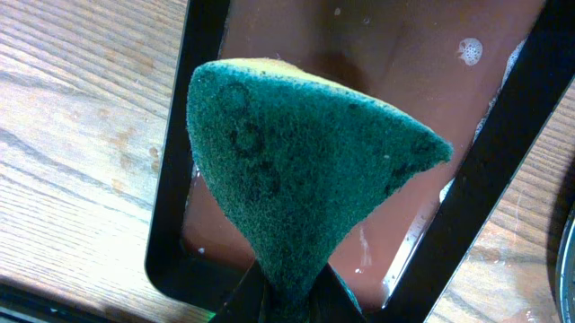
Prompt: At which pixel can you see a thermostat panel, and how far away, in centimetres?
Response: Not found

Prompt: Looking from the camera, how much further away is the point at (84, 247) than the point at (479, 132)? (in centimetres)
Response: 6.6cm

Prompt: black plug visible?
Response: Nope

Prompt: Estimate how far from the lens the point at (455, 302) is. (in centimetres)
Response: 23.1cm

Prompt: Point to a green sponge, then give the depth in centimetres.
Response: (296, 179), 6.6cm

